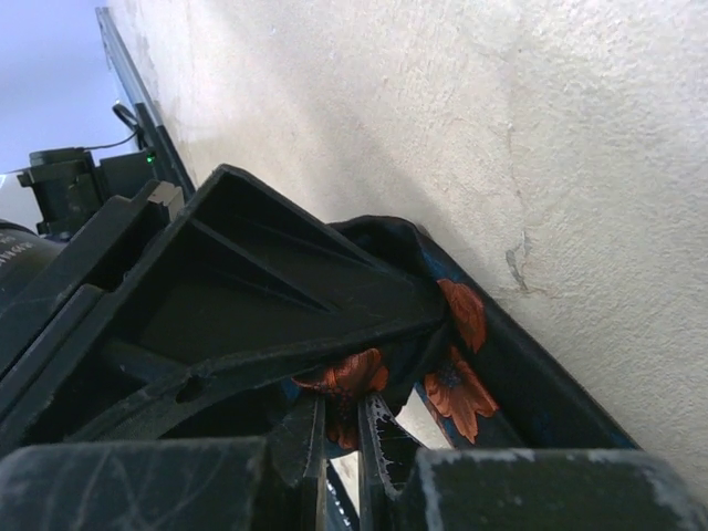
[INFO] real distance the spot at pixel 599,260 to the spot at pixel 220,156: 30 cm.
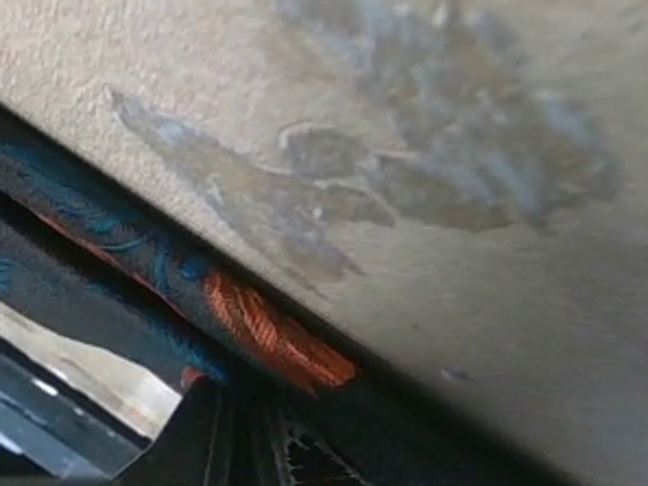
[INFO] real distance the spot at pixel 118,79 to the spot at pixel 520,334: 5 cm.
